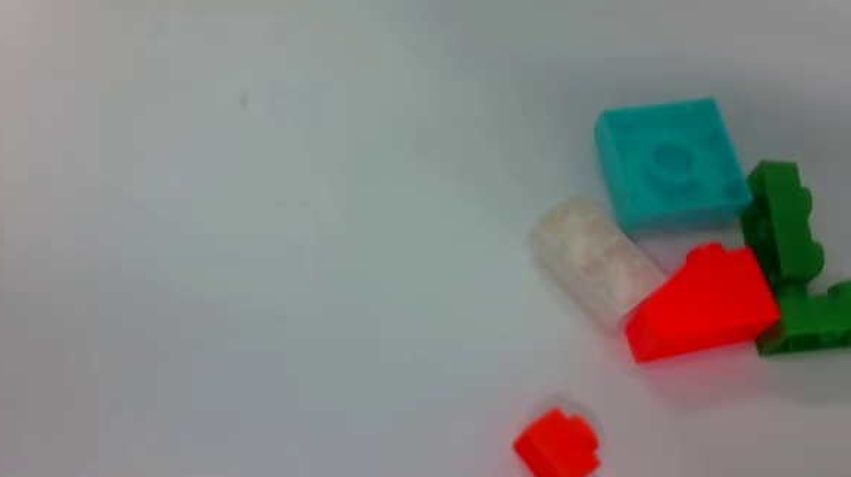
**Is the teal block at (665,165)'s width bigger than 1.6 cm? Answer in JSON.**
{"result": true}

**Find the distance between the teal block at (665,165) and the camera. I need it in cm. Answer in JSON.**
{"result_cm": 23.1}

